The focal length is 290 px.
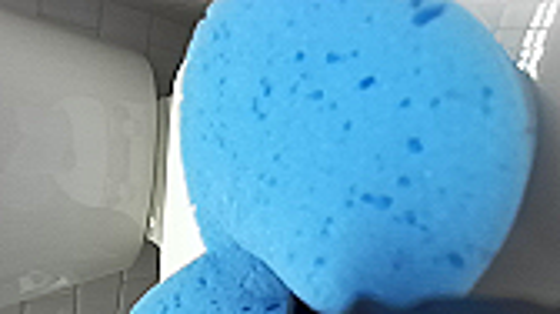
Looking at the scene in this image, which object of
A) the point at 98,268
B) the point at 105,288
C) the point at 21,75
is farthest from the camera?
the point at 105,288

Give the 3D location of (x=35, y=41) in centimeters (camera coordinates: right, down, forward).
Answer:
(-28.4, -14.1, 34.6)

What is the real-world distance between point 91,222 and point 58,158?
0.10 metres

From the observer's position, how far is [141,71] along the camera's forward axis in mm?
418

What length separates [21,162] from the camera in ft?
1.11

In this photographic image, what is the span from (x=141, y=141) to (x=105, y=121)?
0.175ft

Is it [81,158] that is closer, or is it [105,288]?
[81,158]

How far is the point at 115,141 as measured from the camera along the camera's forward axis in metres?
0.40

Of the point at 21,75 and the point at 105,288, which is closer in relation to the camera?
the point at 21,75

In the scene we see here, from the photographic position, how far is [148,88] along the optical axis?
1.380ft

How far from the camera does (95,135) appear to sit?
38.2 centimetres

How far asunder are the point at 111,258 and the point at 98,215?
87 mm

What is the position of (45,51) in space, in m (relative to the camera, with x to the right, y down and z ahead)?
(-0.275, -0.131, 0.350)

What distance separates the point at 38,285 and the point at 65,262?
45 millimetres

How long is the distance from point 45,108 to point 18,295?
10.02 inches

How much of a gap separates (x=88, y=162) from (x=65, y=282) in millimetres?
188

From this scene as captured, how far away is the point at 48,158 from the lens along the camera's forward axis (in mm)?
354

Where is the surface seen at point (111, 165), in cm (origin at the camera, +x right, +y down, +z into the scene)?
(-22.1, 0.8, 39.9)

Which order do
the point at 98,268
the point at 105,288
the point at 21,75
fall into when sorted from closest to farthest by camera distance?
the point at 21,75, the point at 98,268, the point at 105,288

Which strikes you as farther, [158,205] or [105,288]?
[105,288]

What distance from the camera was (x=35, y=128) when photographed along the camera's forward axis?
0.34 meters

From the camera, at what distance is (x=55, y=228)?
0.37 meters

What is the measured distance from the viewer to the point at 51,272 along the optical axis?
1.292 ft
